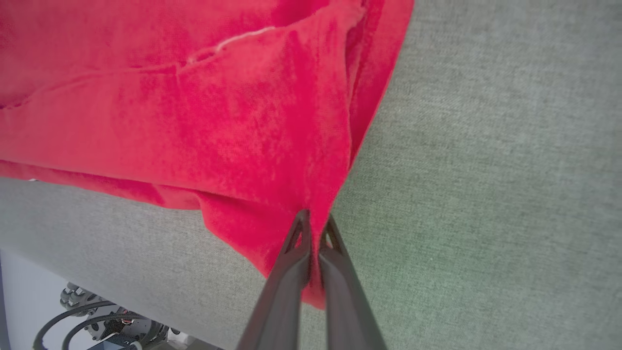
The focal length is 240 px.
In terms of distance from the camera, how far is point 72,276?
0.187 m

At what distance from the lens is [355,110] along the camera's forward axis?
105 mm

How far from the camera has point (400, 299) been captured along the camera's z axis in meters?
0.120

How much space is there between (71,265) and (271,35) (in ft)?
0.773

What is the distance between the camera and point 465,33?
9.2 cm

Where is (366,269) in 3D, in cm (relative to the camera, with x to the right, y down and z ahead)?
(2.8, 4.8, 12.1)

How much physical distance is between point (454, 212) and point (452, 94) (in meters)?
0.051

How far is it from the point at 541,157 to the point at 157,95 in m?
0.182

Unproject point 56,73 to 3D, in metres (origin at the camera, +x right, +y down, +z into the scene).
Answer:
(-0.162, -0.064, 0.144)

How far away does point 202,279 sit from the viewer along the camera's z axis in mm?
150

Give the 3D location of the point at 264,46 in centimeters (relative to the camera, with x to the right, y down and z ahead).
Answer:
(-2.0, -5.5, 10.4)

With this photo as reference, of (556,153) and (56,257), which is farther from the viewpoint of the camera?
(56,257)

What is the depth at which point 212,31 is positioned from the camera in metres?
0.114

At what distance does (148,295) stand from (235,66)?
0.169 metres

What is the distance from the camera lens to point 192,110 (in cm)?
12.2

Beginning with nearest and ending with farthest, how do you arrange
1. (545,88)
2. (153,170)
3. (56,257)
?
(545,88) < (153,170) < (56,257)

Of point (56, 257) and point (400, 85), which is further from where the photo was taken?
point (56, 257)

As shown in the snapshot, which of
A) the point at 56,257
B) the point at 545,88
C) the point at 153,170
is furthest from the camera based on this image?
the point at 56,257

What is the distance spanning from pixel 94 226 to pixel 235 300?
0.379 ft

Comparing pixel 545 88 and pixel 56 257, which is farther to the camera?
pixel 56 257

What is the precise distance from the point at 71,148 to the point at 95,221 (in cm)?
5.2

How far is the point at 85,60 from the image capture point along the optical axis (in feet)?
0.452

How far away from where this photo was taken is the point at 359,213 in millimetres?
116
